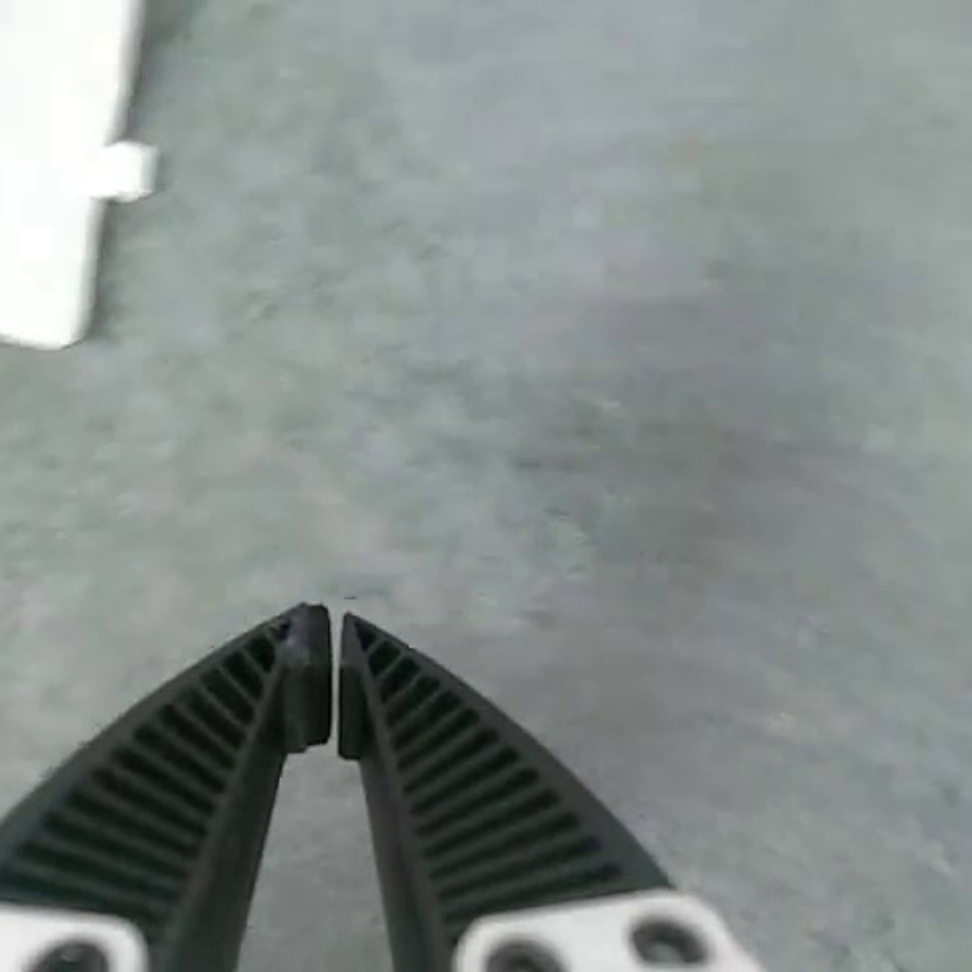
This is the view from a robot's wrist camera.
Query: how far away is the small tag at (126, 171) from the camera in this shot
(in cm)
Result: roughly 27.4 centimeters
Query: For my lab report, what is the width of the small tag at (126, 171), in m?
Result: roughly 0.019 meters
